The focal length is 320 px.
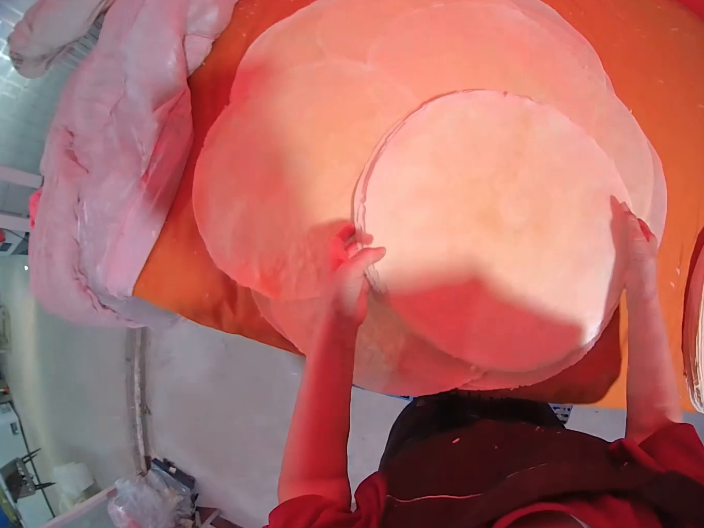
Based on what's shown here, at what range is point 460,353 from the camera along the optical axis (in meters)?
0.366

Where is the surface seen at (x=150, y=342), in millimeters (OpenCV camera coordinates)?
(-1053, 383, 1366)

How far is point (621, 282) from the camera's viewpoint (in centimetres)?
30.9

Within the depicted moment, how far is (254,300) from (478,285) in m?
0.299

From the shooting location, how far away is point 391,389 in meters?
0.386

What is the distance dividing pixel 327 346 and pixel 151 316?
2.233 feet

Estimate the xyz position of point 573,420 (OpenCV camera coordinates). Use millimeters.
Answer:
(862, 620, 914)

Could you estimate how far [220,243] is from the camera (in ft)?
1.487

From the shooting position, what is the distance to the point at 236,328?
0.453 m

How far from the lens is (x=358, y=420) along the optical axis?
1.144 metres

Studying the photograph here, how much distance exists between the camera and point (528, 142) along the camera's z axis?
1.202 ft

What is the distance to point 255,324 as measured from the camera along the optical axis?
441 mm

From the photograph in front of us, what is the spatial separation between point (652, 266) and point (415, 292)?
0.319 meters

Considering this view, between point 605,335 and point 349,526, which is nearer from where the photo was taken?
point 349,526

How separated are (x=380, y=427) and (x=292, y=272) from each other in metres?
0.946

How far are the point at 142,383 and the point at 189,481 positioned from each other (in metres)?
0.573

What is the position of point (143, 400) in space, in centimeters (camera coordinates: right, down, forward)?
(-115.2, 69.9, 132.2)

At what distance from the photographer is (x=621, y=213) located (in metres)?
0.307

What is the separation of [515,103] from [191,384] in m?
1.661
